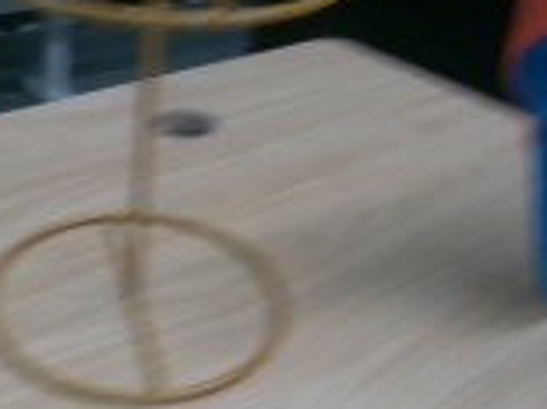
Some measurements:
- Give the depth of the point at (199, 237) relative to the camera. In mm, please.
= 463
- More than 200 mm between the camera and the point at (220, 386)? (Y/N)
= Y
- Measured from the camera, is the point at (266, 266) farther than the point at (432, 12)? (Y/N)
= N
- depth from camera for the point at (474, 220)
In mm, please.
= 527
- Give me the depth of the point at (326, 283). In mm, please.
= 442
- For this image, determine the depth of the point at (220, 294). In mm, please.
= 418
